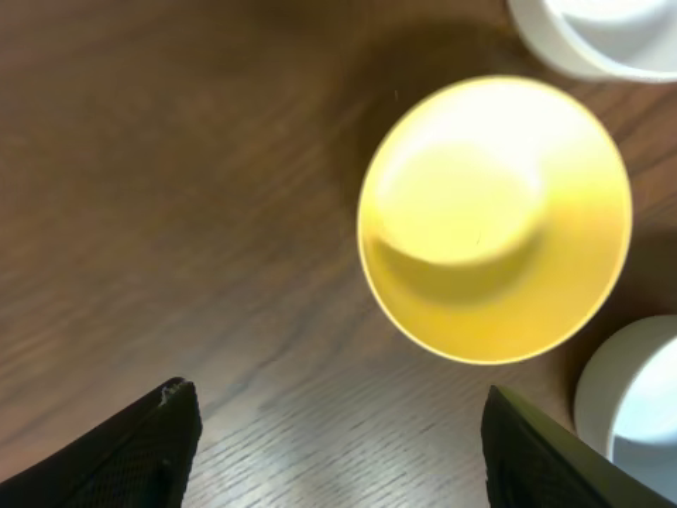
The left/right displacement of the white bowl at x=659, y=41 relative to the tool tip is 15.9 cm to the right.
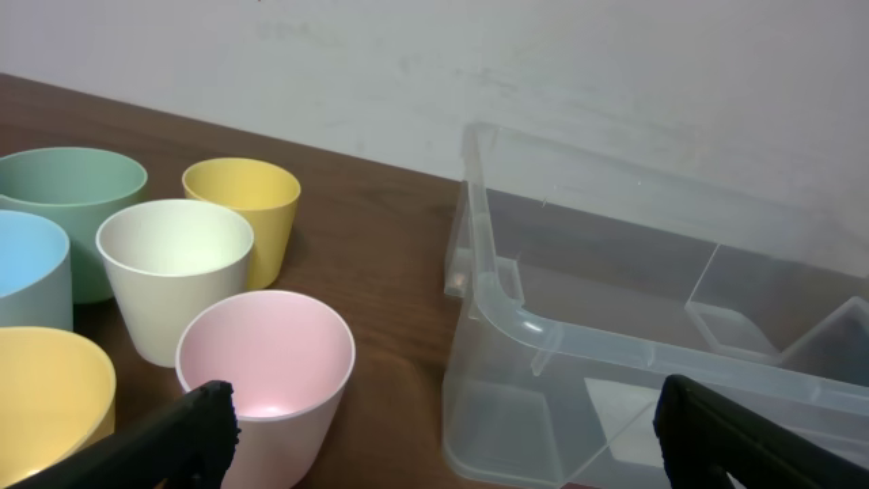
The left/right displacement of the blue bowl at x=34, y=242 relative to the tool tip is 21.3 cm to the left.
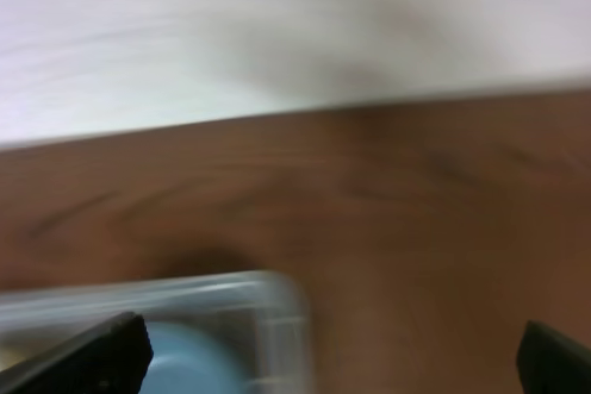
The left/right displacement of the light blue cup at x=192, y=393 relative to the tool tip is 12.5 cm to the left.
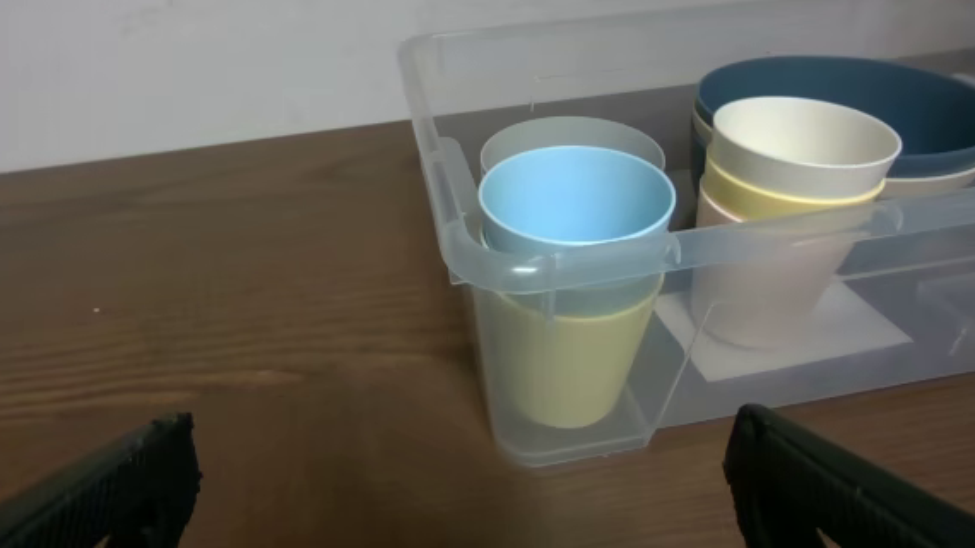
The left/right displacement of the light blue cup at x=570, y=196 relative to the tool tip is 5.6 cm to the right.
